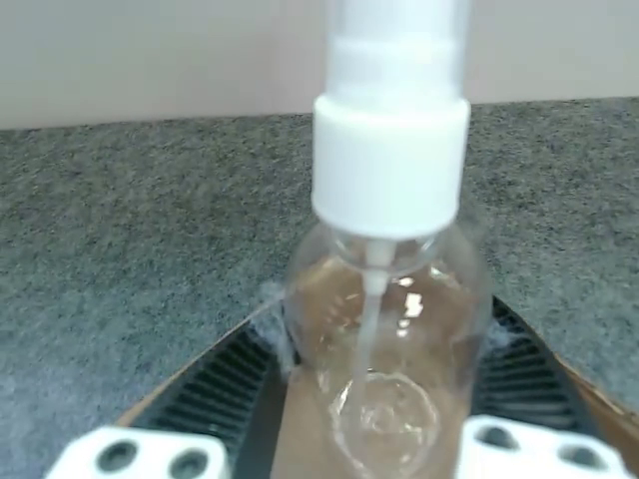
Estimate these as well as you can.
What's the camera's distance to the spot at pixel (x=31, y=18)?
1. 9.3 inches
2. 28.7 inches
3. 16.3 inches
1

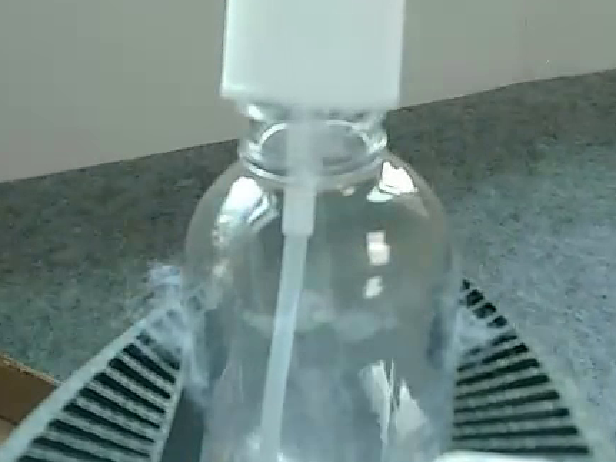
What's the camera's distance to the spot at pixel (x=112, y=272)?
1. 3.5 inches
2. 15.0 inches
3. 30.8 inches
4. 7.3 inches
2

